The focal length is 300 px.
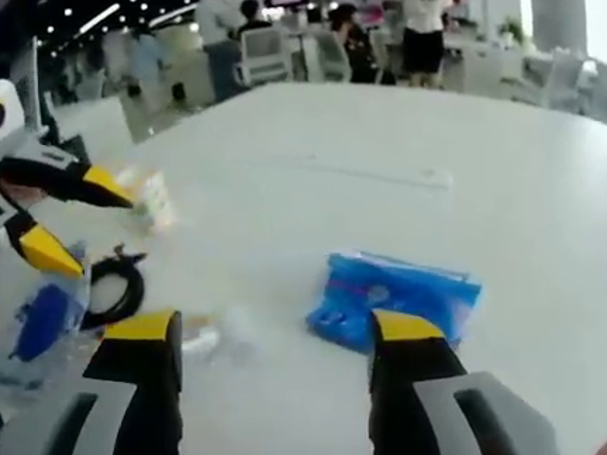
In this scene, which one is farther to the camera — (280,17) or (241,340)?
(280,17)

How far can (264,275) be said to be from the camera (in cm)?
30.5

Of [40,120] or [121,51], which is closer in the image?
[40,120]

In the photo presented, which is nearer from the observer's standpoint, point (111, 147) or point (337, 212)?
point (337, 212)

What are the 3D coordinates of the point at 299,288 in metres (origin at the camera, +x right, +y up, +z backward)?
(-0.003, -0.059, -0.287)

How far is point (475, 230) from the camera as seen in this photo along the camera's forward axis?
319mm

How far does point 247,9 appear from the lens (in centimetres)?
245.6

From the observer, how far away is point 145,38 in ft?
12.099

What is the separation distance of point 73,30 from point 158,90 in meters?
2.037

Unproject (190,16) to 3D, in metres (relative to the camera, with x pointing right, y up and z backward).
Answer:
(-1.882, 3.600, -3.918)

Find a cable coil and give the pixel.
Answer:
(113,288)

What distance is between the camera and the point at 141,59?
3.877m

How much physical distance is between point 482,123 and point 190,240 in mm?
653

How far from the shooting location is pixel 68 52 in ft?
10.420

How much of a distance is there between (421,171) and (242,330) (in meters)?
0.350

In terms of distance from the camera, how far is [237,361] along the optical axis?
22.7cm

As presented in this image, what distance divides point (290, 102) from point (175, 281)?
2.289 ft

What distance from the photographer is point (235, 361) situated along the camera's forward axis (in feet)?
0.745
